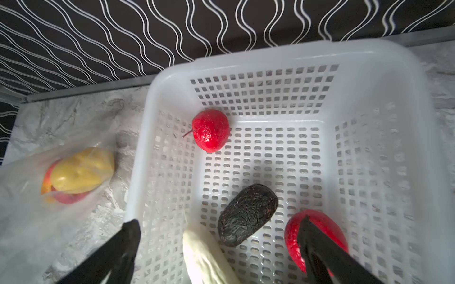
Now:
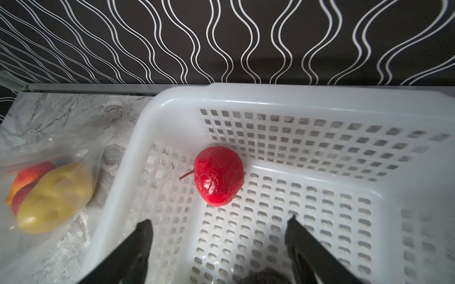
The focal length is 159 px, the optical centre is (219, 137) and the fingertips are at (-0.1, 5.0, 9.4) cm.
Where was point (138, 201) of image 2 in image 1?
[156, 159]
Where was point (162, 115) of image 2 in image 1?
[164, 89]
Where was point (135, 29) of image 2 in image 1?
[126, 29]
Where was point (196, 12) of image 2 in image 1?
[175, 7]
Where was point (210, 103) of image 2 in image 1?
[197, 73]
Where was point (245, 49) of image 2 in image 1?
[218, 33]
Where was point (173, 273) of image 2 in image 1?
[188, 206]
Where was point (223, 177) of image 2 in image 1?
[214, 127]
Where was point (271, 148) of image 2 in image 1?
[245, 102]
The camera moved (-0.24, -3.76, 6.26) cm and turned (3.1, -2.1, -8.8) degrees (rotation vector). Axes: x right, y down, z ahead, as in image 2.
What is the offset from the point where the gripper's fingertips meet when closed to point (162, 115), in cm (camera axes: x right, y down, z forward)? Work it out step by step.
In image 1: (164, 89)
Lens distortion: small, but non-square pixels can throw off triangulation
Estimated depth ≈ 14.7 cm
Right of the camera = (x − centre x) × depth / focal length = (162 − 219) × 14.7 / 159 = -5.3 cm
Down from the camera = (y − centre y) × depth / focal length = (115 − 137) × 14.7 / 159 = -2.0 cm
Offset = (right, down, depth) − fingertips = (-5.3, -2.0, 14.7) − (-0.1, 5.0, 9.4) = (-5.2, -7.0, 5.3) cm
Between the fingers? no
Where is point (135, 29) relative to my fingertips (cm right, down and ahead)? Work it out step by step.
In image 1: (126, 29)
Lens distortion: small, but non-square pixels can throw off triangulation
Estimated depth ≈ 22.8 cm
Right of the camera ≈ -12.0 cm
Down from the camera ≈ -14.5 cm
Offset = (right, down, depth) − fingertips = (-12.0, -14.5, 22.8) − (-0.1, 5.0, 9.4) = (-11.9, -19.5, 13.4) cm
Between the fingers? no
